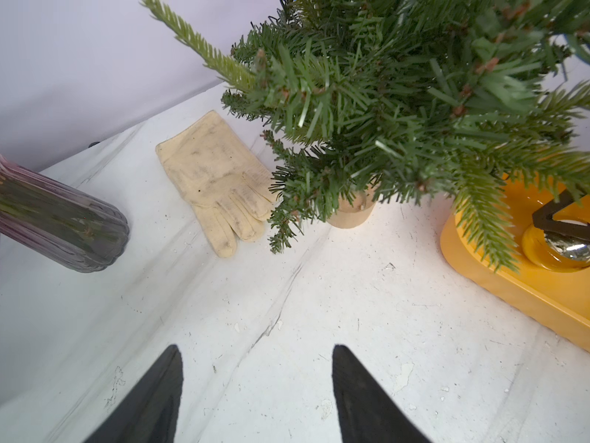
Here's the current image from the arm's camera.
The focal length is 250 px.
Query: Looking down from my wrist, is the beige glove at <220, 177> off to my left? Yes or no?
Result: Yes.
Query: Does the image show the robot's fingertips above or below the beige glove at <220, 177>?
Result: Below.
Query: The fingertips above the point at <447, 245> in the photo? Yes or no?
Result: No.
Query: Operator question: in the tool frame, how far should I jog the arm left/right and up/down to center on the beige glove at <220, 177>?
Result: Left: 6.5 cm, down: 4.1 cm.
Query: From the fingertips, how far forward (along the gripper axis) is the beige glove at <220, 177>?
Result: 33.0 cm.
